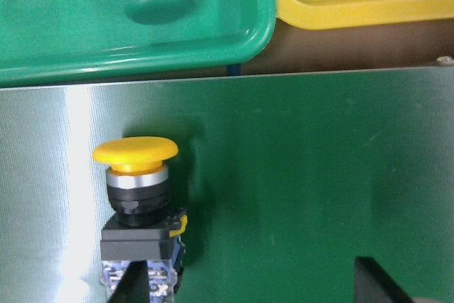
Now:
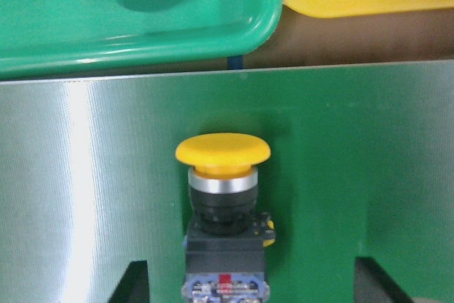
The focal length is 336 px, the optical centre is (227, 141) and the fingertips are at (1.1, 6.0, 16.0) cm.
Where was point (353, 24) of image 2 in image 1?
[343, 35]
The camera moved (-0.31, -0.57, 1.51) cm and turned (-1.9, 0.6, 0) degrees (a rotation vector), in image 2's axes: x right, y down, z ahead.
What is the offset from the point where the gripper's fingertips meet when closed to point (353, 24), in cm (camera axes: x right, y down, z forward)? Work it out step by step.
In image 1: (343, 35)
Lens distortion: small
With the camera's turn undone = (343, 35) rotated by (1.9, -0.6, 0) degrees = (340, 23)
Parallax in x = 340 - 353 = -13 px
Pixels from centre = 340 - 227 = 113 px
Depth = (focal length * move right - pixels from centre * move ahead) / parallax = (336 * (-0.31) - 113 * 1.51) / (-13) = (-104.16 - 170.63) / (-13) = -274.79 / (-13) = 21.1 cm
Right of the camera = (x - centre x) * depth / focal length = (353 - 227) * 21.1 / 336 = 7.9 cm
Down from the camera = (y - centre y) * depth / focal length = (24 - 141) * 21.1 / 336 = -7.3 cm
From the fingertips = (right, down, depth) - fingertips = (7.9, -7.3, 21.1) - (1.1, 6.0, 16.0) = (6.8, -13.3, 5.1) cm
Between the fingers? no
